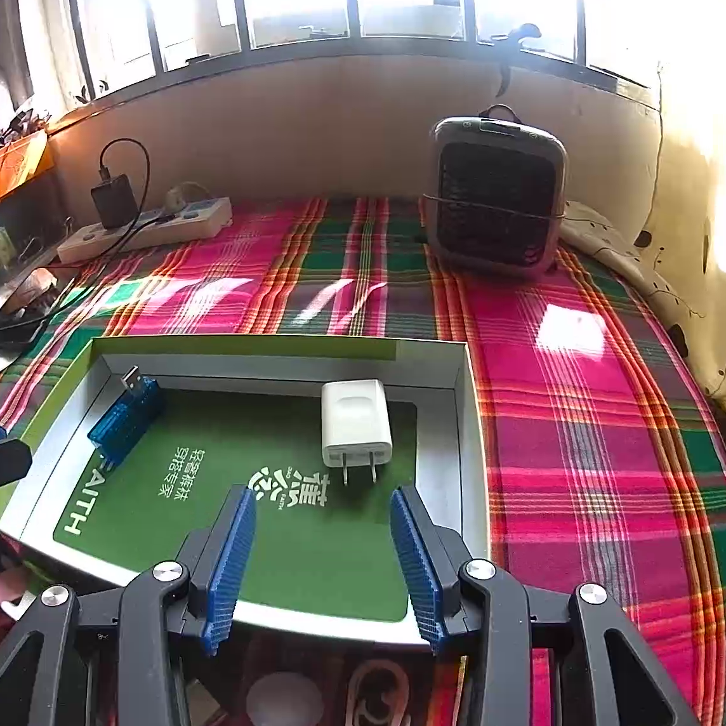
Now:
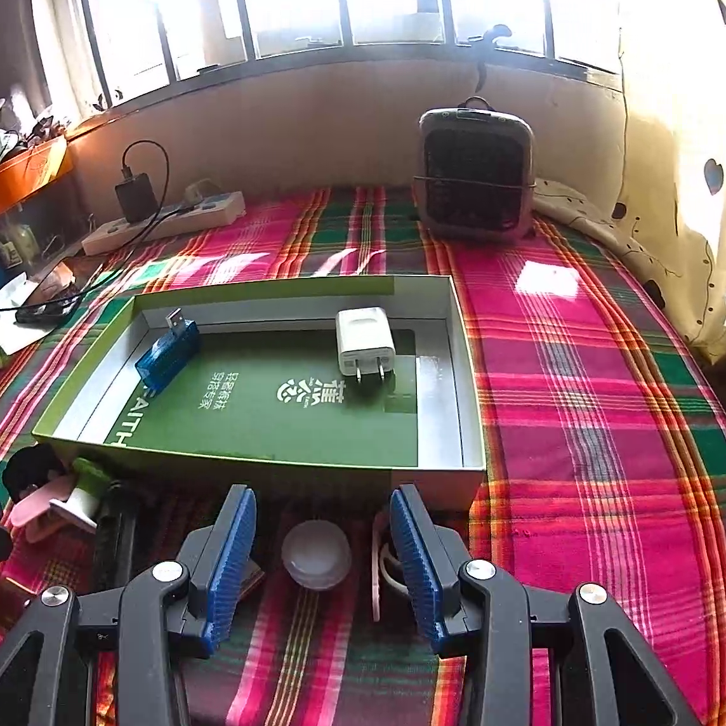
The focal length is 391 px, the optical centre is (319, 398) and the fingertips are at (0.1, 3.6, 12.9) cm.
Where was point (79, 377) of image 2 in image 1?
[34, 434]
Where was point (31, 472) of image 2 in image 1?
out of view
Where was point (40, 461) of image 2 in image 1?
out of view
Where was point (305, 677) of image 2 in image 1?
out of view
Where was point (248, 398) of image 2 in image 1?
[214, 488]
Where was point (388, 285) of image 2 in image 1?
[388, 348]
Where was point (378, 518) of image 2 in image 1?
[356, 674]
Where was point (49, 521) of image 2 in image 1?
[5, 616]
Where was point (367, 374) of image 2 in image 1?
[355, 467]
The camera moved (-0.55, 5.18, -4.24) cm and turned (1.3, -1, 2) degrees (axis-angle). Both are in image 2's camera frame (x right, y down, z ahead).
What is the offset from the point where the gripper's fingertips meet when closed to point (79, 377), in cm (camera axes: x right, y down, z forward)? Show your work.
In image 1: (34, 434)
Lens distortion: too large to triangulate
Depth ≈ 22.8 cm
Right of the camera ≈ -16.2 cm
Down from the camera ≈ -1.4 cm
Offset = (right, down, depth) − fingertips = (-16.2, -1.4, 22.8) − (0.1, 3.6, 12.9) = (-16.3, -5.0, 9.9) cm
Would closing now pinch that exact spot? no
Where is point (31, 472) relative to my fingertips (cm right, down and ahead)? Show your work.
In image 1: out of view, so can't triangulate
Depth ≈ 18.3 cm
Right of the camera ≈ -17.1 cm
Down from the camera ≈ 4.4 cm
Offset = (right, down, depth) − fingertips = (-17.1, 4.4, 18.3) − (0.1, 3.6, 12.9) = (-17.2, 0.8, 5.4) cm
Would closing now pinch that exact spot? no
